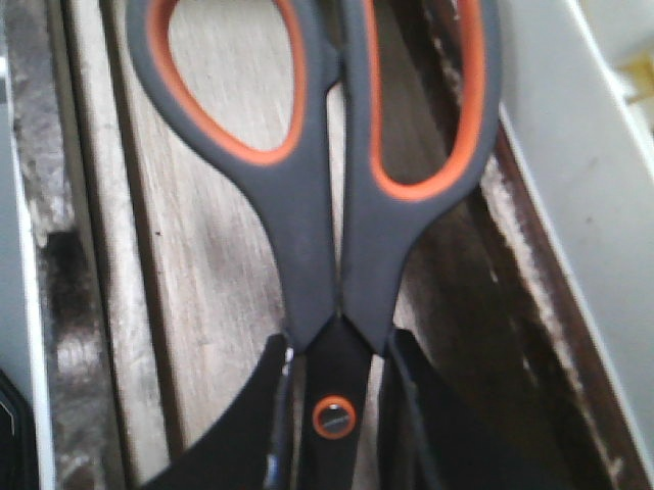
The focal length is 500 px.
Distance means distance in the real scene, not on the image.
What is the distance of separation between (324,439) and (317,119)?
6.5cm

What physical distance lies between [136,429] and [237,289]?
6.0 cm

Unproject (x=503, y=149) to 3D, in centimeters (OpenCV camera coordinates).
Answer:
(3.9, -1.9, 11.3)

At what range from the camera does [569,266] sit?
0.10m

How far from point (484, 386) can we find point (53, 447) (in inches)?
5.53

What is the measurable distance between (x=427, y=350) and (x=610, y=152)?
10.9 cm

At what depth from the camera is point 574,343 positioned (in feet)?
0.32

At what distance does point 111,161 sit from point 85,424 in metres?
0.07

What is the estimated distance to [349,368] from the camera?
0.10 m

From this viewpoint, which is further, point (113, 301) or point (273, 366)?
point (113, 301)

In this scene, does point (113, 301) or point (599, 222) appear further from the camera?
point (113, 301)

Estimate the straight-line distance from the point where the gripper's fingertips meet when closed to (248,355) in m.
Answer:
0.05

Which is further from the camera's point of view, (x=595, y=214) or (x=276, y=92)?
(x=276, y=92)

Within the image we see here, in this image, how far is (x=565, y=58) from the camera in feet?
0.31

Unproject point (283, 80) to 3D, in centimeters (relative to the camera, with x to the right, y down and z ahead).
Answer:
(-1.9, -6.1, 19.8)

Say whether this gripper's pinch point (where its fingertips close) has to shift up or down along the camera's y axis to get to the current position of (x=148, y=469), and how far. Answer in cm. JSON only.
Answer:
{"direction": "down", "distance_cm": 2.2}

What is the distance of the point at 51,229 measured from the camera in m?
0.10

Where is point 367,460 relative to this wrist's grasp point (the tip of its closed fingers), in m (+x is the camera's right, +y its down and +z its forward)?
(0.010, 0.037, 0.037)

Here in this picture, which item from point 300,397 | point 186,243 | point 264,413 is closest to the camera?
point 264,413

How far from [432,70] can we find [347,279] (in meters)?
0.06

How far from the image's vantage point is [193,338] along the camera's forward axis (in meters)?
0.16

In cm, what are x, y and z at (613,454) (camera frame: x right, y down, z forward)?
(5.2, 4.1, 9.4)

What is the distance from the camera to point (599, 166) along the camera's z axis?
9.2 cm

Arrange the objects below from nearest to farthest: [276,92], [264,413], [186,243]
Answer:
1. [264,413]
2. [186,243]
3. [276,92]

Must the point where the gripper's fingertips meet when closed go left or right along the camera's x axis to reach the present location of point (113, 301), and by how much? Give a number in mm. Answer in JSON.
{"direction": "left", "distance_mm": 53}

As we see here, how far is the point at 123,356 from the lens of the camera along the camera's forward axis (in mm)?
118

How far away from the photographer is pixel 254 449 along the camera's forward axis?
0.233 ft
